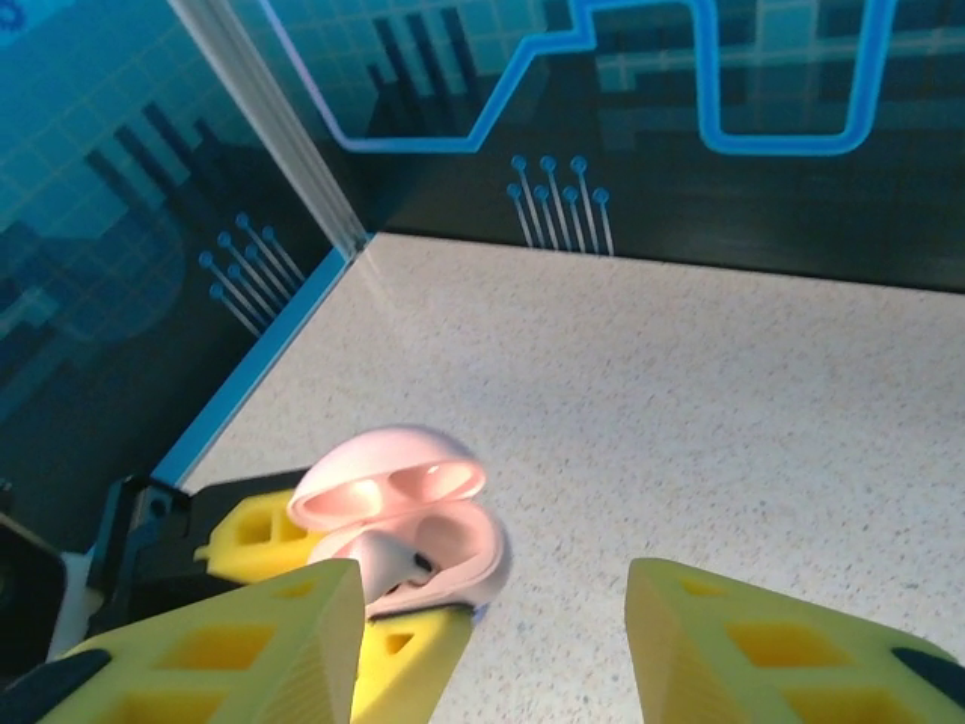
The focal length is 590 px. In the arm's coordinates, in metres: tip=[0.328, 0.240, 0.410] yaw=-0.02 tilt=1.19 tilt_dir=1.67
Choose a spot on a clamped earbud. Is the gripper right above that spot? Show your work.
Clamped earbud: pixel (389, 564)
Where the gripper would land: below the image
Error right in the image: about -0.031 m
Error up in the image: about 0.018 m
Image right, in the arm's axes = (cos(yaw), sin(yaw)) = (cos(-0.02), sin(-0.02)) = (1.000, -0.020)
Image up, in the arm's axes = (-sin(yaw), cos(yaw)) = (0.020, 1.000)
Move = error right * image right + error up * image up = -0.031 * (1.000, -0.020) + 0.018 * (0.020, 1.000) = (-0.031, 0.019) m
Goal = tip + move = (0.328, 0.240) + (-0.031, 0.019) = (0.297, 0.259) m
Length of the move = sqrt((-0.031)^2 + 0.019^2) = 0.036 m
Lined up (within 0.02 m)? 0.036 >= 0.02, so no
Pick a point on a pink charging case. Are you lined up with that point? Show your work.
Pink charging case: pixel (407, 481)
Where the gripper would land: below the image
Error right in the image: about -0.028 m
Error up in the image: about 0.036 m
Image right, in the arm's axes = (cos(yaw), sin(yaw)) = (cos(-0.02), sin(-0.02)) = (1.000, -0.020)
Image up, in the arm's axes = (-sin(yaw), cos(yaw)) = (0.020, 1.000)
Move = error right * image right + error up * image up = -0.028 * (1.000, -0.020) + 0.036 * (0.020, 1.000) = (-0.027, 0.037) m
Goal = tip + move = (0.328, 0.240) + (-0.027, 0.037) = (0.301, 0.277) m
Length of the move = sqrt((-0.027)^2 + 0.037^2) = 0.046 m
Lined up (within 0.02 m)? 0.046 >= 0.02, so no
